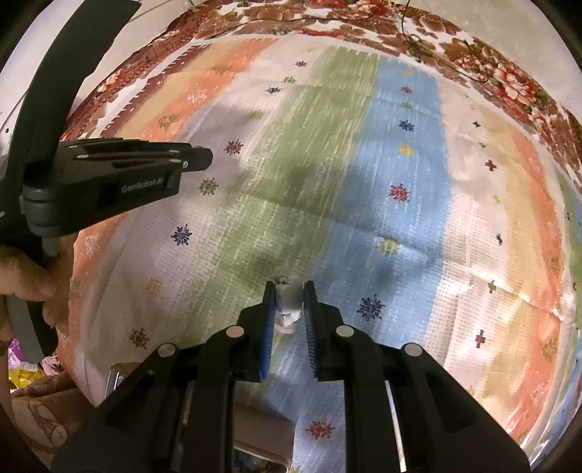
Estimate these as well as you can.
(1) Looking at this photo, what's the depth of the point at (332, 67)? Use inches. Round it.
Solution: 12 inches
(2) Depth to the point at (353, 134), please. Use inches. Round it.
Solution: 9 inches
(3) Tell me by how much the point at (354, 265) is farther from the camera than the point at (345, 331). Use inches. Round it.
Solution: 4 inches
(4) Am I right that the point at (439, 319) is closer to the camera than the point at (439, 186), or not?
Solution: yes
